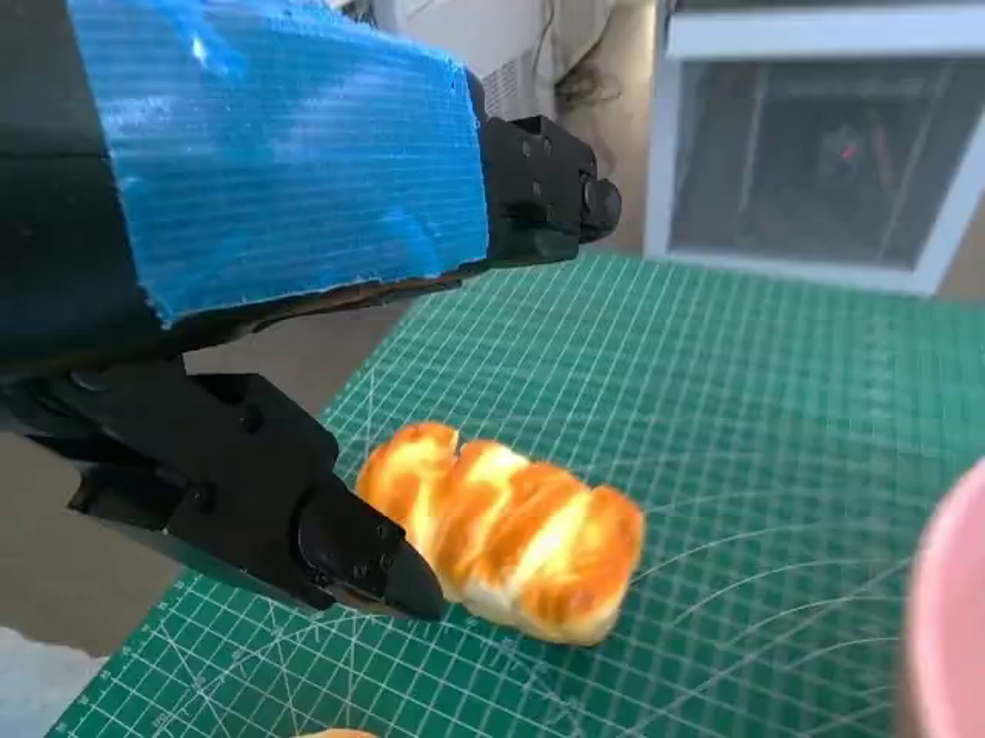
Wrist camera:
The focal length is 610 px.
**Can you tell me which is farther away, the bread near [534, 549] or the pink bowl near [942, 698]? Use a full sentence.**
Of the bread near [534, 549] and the pink bowl near [942, 698], the one farther from the camera is the bread.

**Is the bread near [534, 549] more than 4 cm in width? Return a boolean.**
True

**Need to know how long the bread near [534, 549] is before moving on. Use a full sentence.**
The estimate for the length of the bread near [534, 549] is 10.7 cm.

**Give me the direct distance from the pink bowl near [942, 698] to the bread near [534, 549]. Use a full sentence.**
Between the pink bowl near [942, 698] and the bread near [534, 549], the distance is 11.2 cm.

